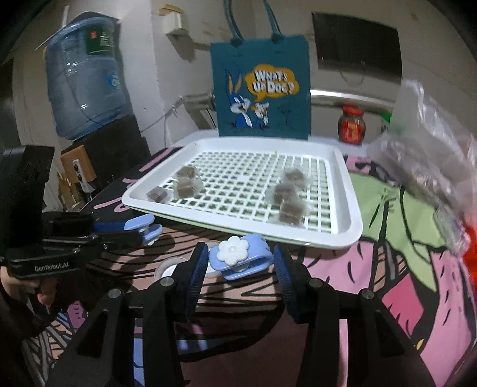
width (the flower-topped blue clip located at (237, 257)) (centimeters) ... 4.0
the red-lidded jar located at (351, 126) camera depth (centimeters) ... 39.2
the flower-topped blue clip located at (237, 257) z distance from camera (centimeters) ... 10.9
